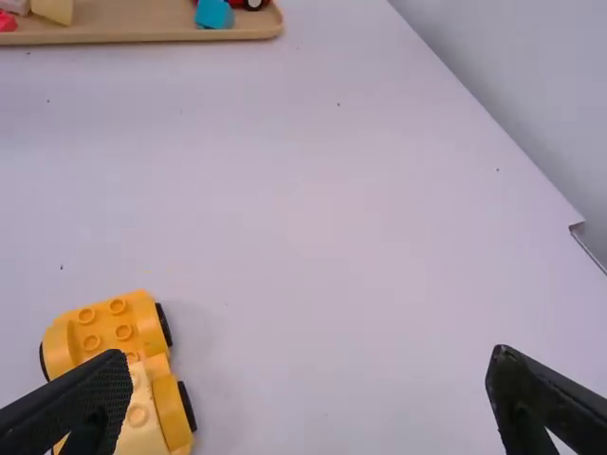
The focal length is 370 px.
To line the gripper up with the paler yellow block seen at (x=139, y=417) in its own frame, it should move 76 millimetres left and 77 millimetres down.
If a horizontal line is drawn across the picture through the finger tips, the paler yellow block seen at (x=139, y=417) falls below it.
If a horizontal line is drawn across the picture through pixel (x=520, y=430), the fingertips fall above it.
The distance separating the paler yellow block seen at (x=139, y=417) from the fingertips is 117 millimetres.
